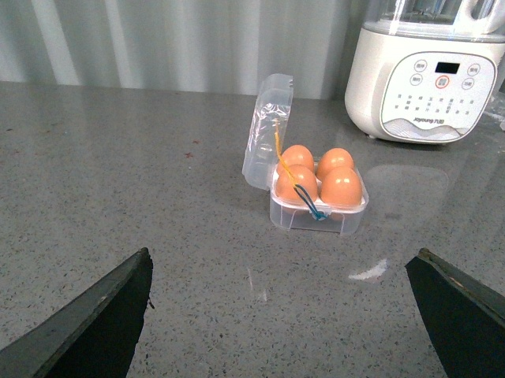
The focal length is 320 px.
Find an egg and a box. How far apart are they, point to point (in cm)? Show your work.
Egg: pixel (335, 157), depth: about 34.1 cm
Box: pixel (282, 213), depth: about 31.4 cm
Difference across the image: about 8.3 cm
Depth difference = 34.1 - 31.4 = 2.7 cm
Straight-line distance = sqrt(difference across the image^2 + depth difference^2) = sqrt(8.3^2 + 2.7^2) = 8.7 cm
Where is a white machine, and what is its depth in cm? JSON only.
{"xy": [428, 57], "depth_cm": 42.8}
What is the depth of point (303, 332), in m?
0.225
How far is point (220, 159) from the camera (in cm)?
45.3
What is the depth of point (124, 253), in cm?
28.3
